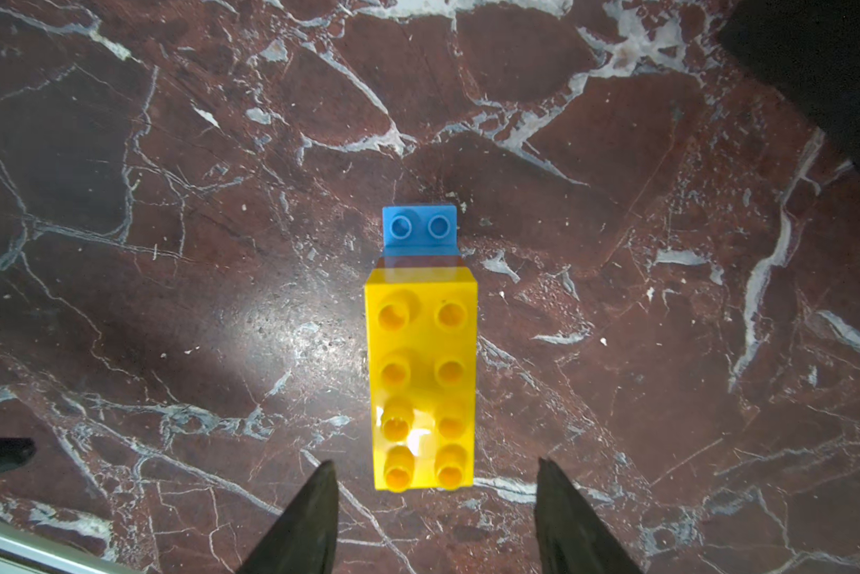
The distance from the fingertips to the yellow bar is 2 cm.
